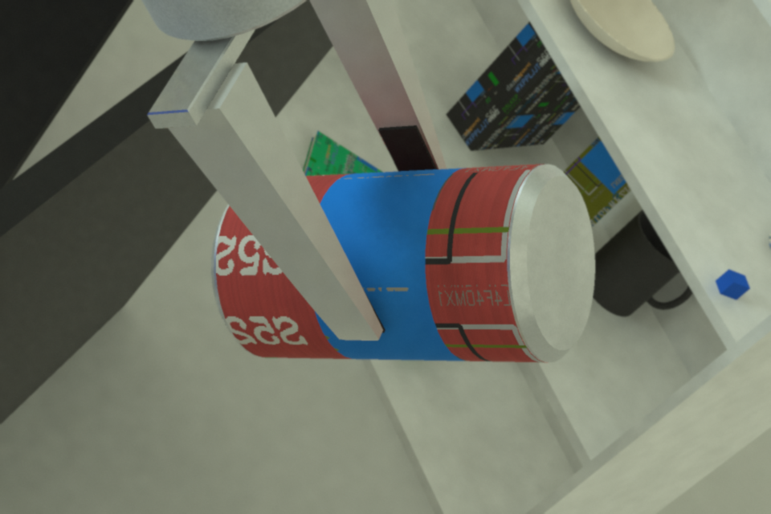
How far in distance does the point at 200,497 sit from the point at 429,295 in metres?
1.287

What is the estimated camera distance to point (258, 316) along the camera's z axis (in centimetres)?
53.6

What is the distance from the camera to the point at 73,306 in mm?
1355

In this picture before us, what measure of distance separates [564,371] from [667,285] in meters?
0.266

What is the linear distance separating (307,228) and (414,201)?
0.174 feet

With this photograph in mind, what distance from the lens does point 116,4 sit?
163.9cm

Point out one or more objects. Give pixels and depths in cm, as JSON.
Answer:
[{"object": "can", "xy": [428, 267], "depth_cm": 49.7}]

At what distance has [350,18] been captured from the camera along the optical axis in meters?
0.509

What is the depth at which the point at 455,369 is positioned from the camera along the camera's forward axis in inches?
84.02

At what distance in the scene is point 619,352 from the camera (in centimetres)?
194.5

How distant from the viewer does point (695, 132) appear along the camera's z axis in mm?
1889

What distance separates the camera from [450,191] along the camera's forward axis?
50.5 cm

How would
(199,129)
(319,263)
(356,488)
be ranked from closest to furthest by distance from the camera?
1. (199,129)
2. (319,263)
3. (356,488)

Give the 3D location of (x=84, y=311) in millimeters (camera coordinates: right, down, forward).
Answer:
(-289, 52, 1478)

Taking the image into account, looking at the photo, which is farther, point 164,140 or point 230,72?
point 164,140

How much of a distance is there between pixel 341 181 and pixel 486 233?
0.224 feet

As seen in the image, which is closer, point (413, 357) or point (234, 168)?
point (234, 168)

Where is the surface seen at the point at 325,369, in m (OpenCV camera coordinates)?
(-0.078, 0.146, 1.999)
